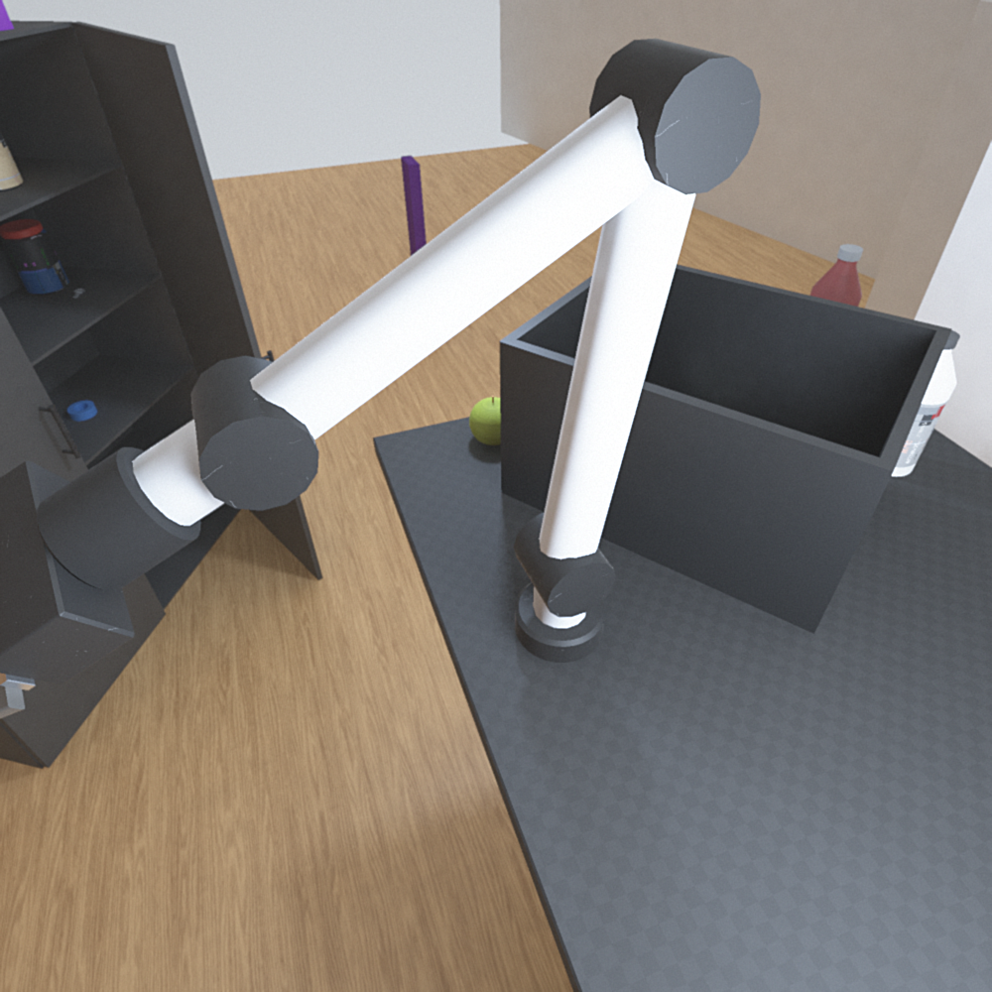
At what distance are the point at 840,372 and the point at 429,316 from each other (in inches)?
24.60

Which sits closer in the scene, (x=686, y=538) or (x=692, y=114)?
(x=692, y=114)

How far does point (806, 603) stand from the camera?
0.685 m

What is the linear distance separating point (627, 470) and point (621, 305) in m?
0.295

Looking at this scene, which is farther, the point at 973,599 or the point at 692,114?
the point at 973,599

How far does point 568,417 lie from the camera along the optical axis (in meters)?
0.532

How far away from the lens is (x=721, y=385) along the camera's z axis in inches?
36.45

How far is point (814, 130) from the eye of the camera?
3.151 meters

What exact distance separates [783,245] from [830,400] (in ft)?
10.105

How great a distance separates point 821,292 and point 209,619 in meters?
1.532

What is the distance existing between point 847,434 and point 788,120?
3109 millimetres

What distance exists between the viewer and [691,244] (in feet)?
11.520

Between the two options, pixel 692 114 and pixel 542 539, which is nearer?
pixel 692 114

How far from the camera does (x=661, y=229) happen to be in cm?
42.5

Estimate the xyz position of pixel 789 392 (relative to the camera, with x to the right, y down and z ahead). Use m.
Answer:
(0.383, -0.135, 0.874)

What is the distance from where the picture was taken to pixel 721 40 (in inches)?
133.61

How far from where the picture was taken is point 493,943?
1161 mm

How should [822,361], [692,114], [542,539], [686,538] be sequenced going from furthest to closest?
[822,361] → [686,538] → [542,539] → [692,114]

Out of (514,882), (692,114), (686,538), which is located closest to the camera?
(692,114)

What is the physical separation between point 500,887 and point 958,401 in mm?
1204

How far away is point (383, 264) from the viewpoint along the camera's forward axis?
11.079ft

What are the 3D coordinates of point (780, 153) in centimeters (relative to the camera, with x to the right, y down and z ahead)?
(142.0, -171.2, 334.2)

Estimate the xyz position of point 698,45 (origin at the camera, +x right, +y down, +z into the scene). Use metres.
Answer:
(1.066, -2.369, 3.515)
